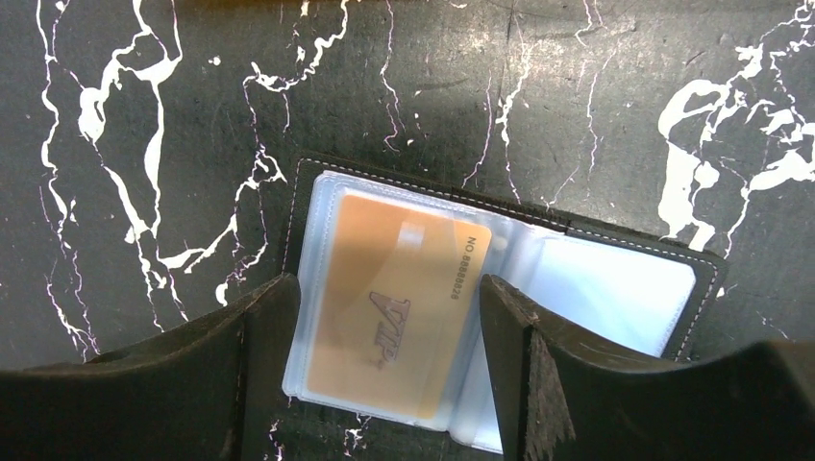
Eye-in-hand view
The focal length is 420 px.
Prompt: Work out how far left or right the tan credit card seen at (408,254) is from the claw. I need it in inches. Format: JSON Use signs: + is left.
Response: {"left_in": -0.3}

Prompt: How far from the camera would you say the tan credit card is in inches? Format: JSON
Response: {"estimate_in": 6.0}

